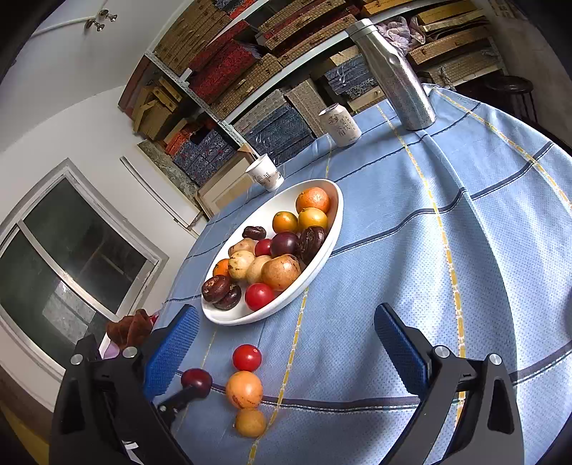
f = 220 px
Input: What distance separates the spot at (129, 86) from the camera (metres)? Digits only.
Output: 1.142
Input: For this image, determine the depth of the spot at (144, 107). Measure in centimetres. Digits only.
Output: 118.4
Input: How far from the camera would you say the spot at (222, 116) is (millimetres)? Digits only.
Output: 1231
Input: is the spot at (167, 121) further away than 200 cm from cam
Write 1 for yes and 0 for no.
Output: 0
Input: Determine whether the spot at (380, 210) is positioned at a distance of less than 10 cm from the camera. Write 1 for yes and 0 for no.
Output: 0
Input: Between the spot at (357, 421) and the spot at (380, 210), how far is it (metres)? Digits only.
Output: 0.216
